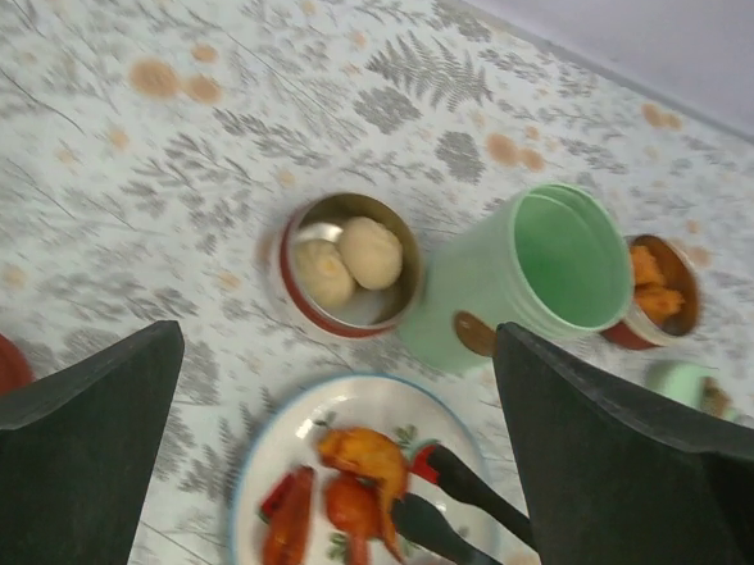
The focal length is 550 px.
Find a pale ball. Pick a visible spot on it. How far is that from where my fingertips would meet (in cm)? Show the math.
Where the fingertips would meet: at (338, 333), depth ≈ 14.9 cm
Pale ball: at (372, 251), depth ≈ 42.2 cm
Forward = object depth - fingertip depth = 42.2 - 14.9 = 27.3 cm
Right of the fingertips ≈ 2.2 cm
Down from the fingertips ≈ -2.8 cm
Distance = sqrt(forward^2 + right^2 + down^2) = sqrt(27.3^2 + 2.2^2 + (-2.8)^2) = 27.5 cm
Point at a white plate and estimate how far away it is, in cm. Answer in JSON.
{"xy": [376, 401], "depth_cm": 42.8}
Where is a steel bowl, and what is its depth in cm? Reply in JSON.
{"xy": [636, 333], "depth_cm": 52.4}
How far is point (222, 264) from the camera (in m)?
0.427
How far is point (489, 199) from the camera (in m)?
0.563
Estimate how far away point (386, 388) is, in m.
0.428
